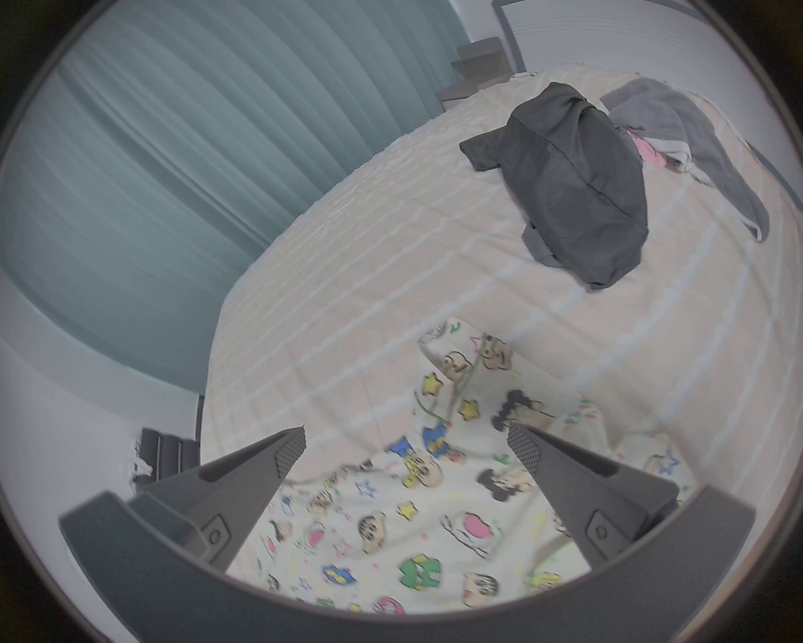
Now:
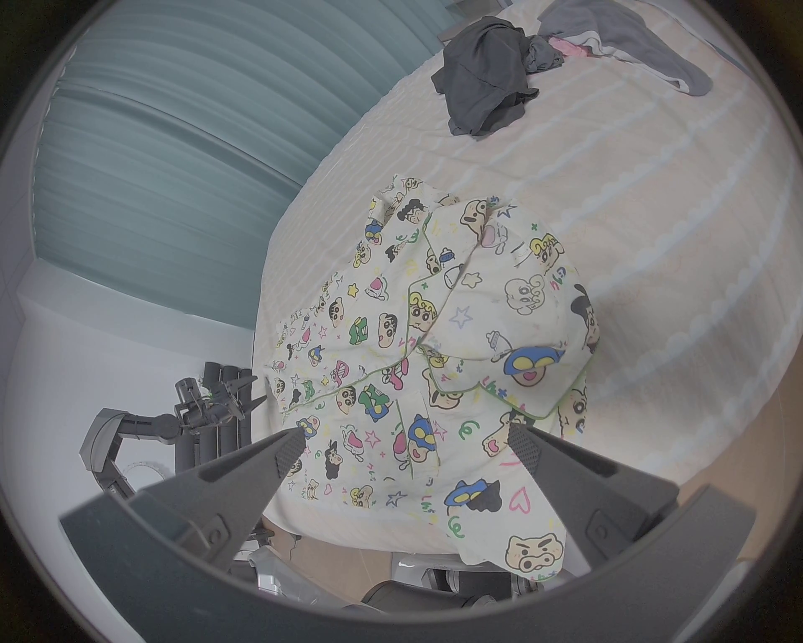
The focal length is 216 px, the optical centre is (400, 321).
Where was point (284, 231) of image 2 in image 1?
[241, 303]
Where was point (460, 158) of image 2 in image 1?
[567, 321]
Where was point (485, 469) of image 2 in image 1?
out of view
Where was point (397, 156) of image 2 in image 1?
[430, 261]
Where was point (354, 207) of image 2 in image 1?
[356, 331]
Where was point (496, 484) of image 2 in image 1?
out of view
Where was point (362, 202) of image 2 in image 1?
[371, 327]
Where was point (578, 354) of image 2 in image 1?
out of view
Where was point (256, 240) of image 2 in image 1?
[208, 296]
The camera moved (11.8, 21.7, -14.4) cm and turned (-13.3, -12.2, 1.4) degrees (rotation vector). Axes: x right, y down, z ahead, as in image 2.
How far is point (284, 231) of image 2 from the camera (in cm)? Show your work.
In image 1: (241, 303)
Lens distortion: too large to triangulate
Depth ≈ 97.6 cm
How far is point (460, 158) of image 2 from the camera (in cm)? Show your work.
In image 1: (567, 321)
Lens distortion: too large to triangulate
Depth ≈ 29.3 cm
